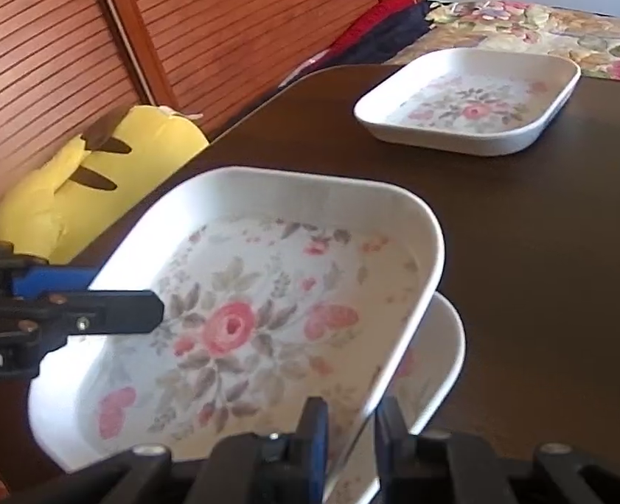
<question>Between the spot at pixel (581, 315) and the yellow plush toy at (106, 167), what's the distance, in centimetres? Just the number.</question>
<answer>70.3</answer>
<question>Compared with the spot at pixel (453, 393), is the yellow plush toy at (106, 167) closer to the camera? Yes or no?</question>
<answer>No</answer>
<question>So which is further, the spot at pixel (581, 315) or the spot at pixel (60, 85)?</question>
<answer>spot at pixel (60, 85)</answer>
<question>The spot at pixel (335, 113): more than 30 cm from the lens or not? Yes or no?</question>
<answer>Yes</answer>
<question>does the spot at pixel (402, 141) exceed 80 cm in distance from the camera
Yes or no?</question>
<answer>No</answer>
<question>Range to the spot at pixel (395, 217), in centimetres? Just the number.</question>
<answer>18.2</answer>
<question>Give me the range from the camera to the spot at pixel (495, 212). Use centimetres. Just the number.</question>
<answer>28.5</answer>
